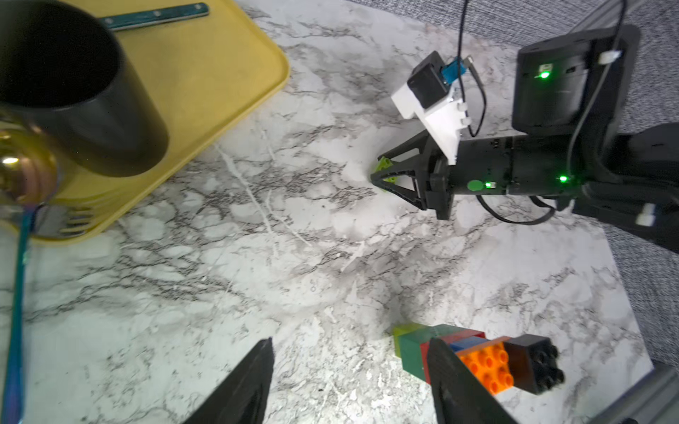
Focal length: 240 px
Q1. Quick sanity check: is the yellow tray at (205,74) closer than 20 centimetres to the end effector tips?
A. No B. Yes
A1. A

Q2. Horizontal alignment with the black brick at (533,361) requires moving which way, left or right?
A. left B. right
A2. B

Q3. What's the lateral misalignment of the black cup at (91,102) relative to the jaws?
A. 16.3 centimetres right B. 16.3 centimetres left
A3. B

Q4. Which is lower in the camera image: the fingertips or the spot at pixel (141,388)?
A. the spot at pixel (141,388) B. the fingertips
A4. A

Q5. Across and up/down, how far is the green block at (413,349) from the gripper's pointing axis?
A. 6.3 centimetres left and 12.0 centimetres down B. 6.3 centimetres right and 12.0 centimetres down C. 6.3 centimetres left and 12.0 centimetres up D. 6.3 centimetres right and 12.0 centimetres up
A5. B

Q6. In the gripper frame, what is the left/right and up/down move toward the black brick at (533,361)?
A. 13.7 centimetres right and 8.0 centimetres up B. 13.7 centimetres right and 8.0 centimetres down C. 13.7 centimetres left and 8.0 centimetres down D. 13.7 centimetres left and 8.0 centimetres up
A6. B

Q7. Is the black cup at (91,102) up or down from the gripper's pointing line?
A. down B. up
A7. B

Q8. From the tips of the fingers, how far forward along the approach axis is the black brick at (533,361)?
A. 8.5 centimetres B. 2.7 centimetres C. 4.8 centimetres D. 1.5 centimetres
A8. C

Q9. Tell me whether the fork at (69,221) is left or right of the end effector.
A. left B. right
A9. A

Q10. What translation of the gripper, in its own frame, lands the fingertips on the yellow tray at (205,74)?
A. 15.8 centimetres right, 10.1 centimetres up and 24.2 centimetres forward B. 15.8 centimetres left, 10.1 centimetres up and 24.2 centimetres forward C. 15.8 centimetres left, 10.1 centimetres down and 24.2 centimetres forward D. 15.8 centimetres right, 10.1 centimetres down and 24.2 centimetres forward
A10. B

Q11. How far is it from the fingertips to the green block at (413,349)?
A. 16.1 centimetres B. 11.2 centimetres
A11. A

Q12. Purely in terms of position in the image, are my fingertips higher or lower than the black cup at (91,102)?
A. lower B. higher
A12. A

